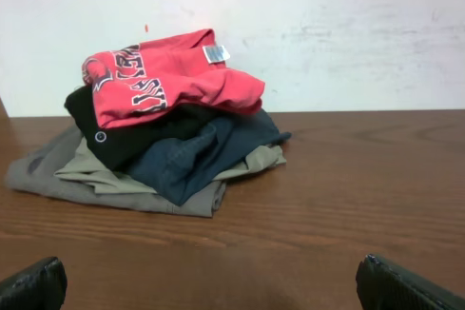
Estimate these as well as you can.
Distance, please: fingertips to the red cloth seen at column 156, row 75. Give it in cm. Reply in plain English.
35.3 cm away.
Along the approach axis only, how far from the fingertips to the black garment seen at column 118, row 145? Give it in cm. Reply in plain English.
25.7 cm or so.
Tell me which way, left or right, the TCP should go for the black garment seen at column 118, row 145. Reply in plain English.
It's left for the black garment seen at column 118, row 145.
